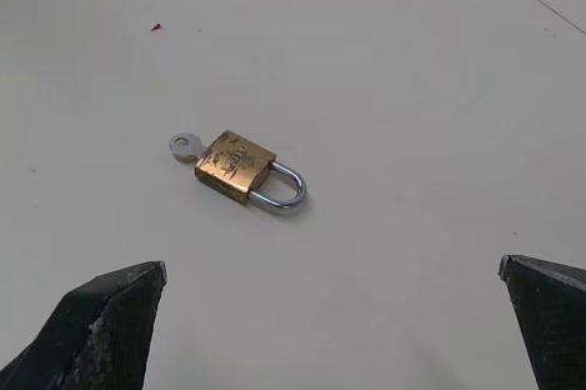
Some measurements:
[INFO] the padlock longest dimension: 6.1 cm
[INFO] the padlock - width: 2.4 cm
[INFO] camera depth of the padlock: 19.0 cm
